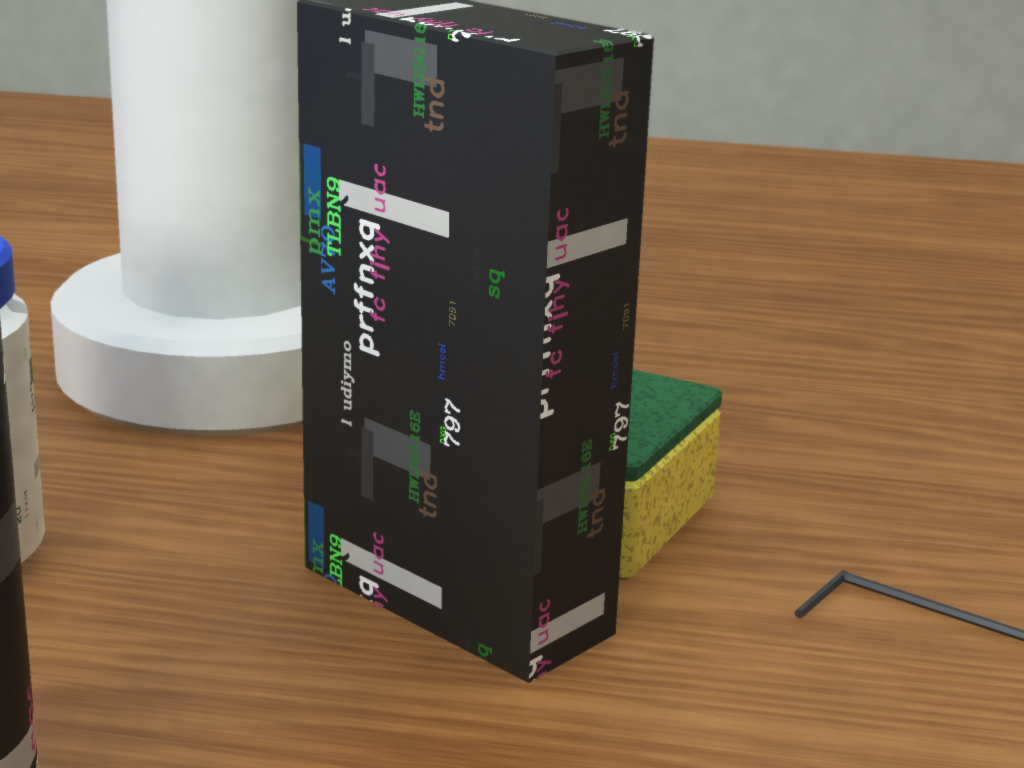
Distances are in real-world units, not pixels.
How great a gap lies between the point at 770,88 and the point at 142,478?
3034 mm

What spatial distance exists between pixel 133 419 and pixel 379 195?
187 mm

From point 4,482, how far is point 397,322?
0.13m

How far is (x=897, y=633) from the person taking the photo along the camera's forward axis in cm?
47.5

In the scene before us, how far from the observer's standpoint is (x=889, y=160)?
978mm

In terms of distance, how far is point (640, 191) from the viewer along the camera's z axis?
0.42 meters

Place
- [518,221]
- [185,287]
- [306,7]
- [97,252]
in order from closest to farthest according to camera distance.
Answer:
[518,221] → [306,7] → [185,287] → [97,252]

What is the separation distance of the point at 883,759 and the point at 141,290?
31.3 centimetres

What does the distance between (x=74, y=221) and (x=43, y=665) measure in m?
0.41

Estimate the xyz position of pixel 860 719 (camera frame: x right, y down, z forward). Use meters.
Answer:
(0.089, 0.086, 0.434)

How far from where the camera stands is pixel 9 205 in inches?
32.88

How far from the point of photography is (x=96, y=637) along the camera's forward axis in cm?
45.9

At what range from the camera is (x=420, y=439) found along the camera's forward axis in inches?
17.62

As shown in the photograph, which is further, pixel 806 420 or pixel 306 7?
pixel 806 420

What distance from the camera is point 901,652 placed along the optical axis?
46.5 centimetres

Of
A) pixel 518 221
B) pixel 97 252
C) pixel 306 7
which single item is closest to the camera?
pixel 518 221

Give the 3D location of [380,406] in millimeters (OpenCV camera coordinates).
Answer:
(-35, 6, 455)

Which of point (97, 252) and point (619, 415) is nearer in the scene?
point (619, 415)

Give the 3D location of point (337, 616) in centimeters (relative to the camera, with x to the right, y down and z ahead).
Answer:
(-4.9, 6.5, 47.3)

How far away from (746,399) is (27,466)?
272 mm

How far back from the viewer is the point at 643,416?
51.5 centimetres

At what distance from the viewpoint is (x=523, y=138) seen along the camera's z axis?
39.5cm

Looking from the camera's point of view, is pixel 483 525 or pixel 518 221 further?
pixel 483 525
